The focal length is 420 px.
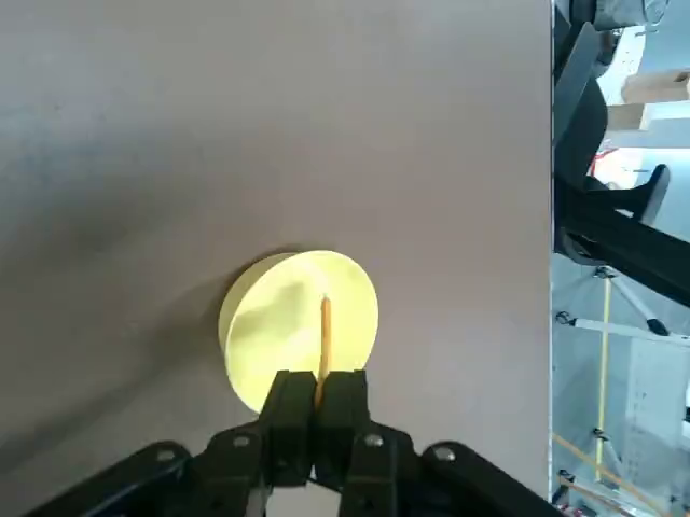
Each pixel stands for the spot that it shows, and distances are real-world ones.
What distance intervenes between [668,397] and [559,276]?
80.7 centimetres

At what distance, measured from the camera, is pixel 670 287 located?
84.2cm

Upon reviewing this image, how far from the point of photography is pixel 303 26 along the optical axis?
10.99 inches

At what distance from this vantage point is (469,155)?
0.408 m

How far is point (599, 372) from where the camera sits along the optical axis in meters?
2.678

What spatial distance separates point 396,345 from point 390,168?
169 millimetres

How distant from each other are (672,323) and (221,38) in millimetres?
2466

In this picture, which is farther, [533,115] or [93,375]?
[533,115]

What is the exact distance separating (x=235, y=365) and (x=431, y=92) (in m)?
0.275

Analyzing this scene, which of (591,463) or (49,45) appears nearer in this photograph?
(49,45)

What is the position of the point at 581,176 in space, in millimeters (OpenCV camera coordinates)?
(611, -228, 1085)

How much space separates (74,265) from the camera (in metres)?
0.230

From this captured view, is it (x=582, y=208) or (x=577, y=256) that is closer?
(x=582, y=208)

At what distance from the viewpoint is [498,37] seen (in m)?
0.397

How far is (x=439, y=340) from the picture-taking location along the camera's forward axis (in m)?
0.446

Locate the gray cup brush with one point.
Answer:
(323, 343)

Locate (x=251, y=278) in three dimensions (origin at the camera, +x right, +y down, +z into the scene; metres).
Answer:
(-0.061, 0.010, 0.263)

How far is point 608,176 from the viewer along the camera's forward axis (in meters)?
1.918
